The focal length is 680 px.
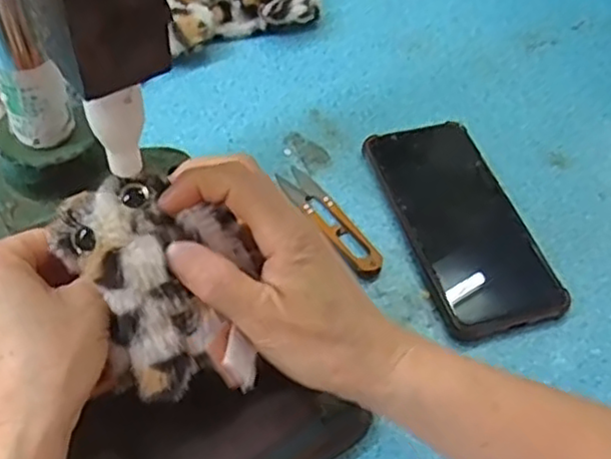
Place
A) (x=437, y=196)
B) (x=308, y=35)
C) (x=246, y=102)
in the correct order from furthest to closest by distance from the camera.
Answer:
1. (x=308, y=35)
2. (x=246, y=102)
3. (x=437, y=196)

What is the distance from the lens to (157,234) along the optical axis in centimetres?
28.0

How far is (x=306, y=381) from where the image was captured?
0.287 metres

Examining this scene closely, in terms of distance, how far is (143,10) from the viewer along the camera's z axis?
0.214 metres

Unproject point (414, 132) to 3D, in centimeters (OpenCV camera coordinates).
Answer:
(7.7, -6.8, 48.7)

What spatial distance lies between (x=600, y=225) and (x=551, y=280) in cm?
7.0

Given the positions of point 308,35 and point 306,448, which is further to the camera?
point 308,35

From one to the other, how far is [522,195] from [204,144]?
0.225 meters

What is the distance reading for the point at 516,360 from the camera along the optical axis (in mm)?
390

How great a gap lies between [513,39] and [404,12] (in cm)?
9.6

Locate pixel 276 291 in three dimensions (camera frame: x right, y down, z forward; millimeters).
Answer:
(-12, 26, 282)

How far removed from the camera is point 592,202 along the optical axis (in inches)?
18.51

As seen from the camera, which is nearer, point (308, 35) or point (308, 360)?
point (308, 360)

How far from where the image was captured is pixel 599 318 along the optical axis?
413mm

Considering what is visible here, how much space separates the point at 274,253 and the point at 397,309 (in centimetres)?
14.7

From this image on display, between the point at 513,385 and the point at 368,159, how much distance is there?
0.221 m

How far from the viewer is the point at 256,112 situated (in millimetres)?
508

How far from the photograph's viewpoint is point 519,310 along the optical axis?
15.92 inches

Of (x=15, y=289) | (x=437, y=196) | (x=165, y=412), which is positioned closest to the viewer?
(x=15, y=289)

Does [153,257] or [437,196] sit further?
[437,196]

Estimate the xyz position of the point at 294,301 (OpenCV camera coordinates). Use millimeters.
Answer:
(-4, 30, 278)

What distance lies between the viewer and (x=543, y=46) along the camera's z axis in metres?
0.582

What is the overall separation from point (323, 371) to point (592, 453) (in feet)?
0.379
